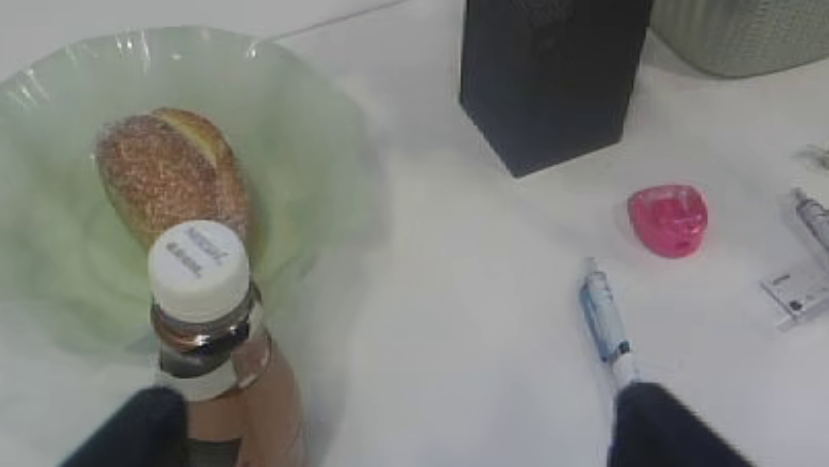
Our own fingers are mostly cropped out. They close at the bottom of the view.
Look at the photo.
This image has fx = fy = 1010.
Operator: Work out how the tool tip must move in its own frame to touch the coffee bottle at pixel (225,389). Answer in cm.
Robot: Left 5.8 centimetres, down 12.0 centimetres and forward 20.5 centimetres.
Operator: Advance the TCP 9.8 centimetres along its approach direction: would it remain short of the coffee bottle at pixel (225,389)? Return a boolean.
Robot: True
